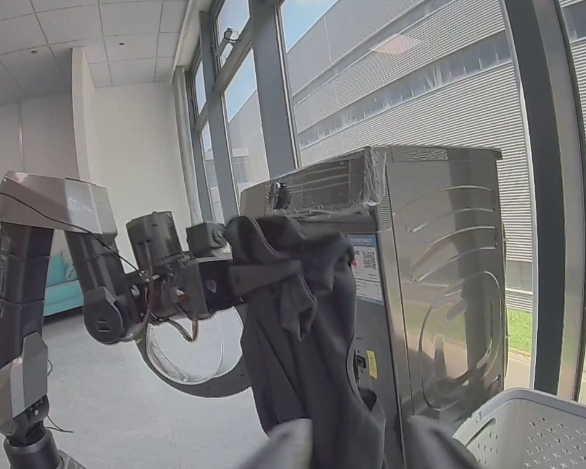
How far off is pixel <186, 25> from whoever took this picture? About 323.0 centimetres
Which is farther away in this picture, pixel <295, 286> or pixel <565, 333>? Pixel <565, 333>
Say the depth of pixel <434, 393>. About 52.0 centimetres
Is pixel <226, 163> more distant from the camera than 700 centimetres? Nope
